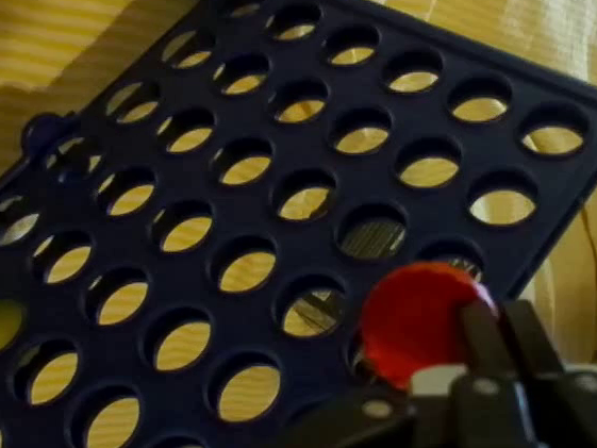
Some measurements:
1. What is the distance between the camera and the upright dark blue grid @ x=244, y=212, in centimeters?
29.0 cm.
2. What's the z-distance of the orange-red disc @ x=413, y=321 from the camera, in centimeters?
16.8 cm.
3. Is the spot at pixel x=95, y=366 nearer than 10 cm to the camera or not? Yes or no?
No.
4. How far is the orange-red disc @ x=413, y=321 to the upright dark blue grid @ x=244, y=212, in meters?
0.132 m.
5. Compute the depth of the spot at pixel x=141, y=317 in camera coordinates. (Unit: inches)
10.8 in.
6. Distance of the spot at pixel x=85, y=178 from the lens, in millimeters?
321 mm.
